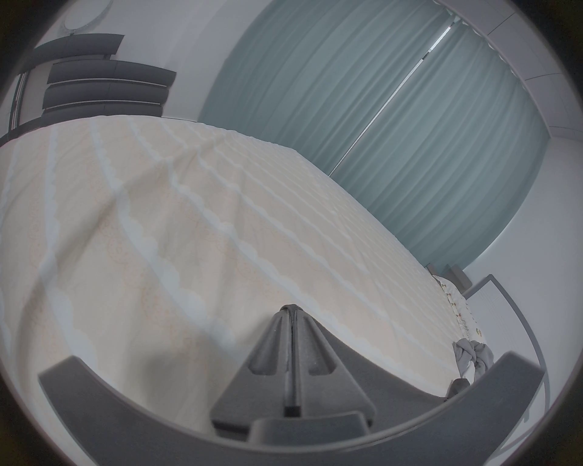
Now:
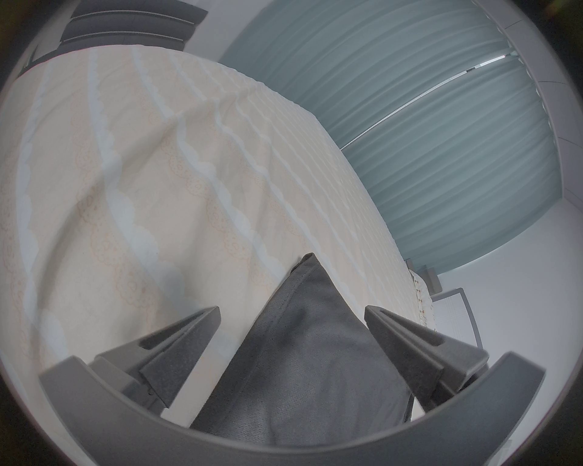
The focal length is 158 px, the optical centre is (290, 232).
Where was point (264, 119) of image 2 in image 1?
[233, 166]
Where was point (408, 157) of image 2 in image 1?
[397, 163]
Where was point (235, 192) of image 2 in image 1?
[186, 268]
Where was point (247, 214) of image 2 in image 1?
[202, 294]
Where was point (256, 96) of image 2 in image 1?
[224, 145]
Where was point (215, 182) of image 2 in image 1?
[159, 260]
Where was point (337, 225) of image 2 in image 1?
[338, 265]
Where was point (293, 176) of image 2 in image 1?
[272, 223]
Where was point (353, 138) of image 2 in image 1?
[338, 161]
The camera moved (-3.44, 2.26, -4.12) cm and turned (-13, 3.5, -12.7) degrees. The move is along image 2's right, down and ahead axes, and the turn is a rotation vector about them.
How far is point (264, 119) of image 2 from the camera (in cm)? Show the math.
Same point in image 1: (233, 166)
Lens distortion: too large to triangulate
Depth by eye ≈ 27.1 cm
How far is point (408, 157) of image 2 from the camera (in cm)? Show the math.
Same point in image 1: (397, 163)
Lens distortion: too large to triangulate
Depth by eye ≈ 99.7 cm
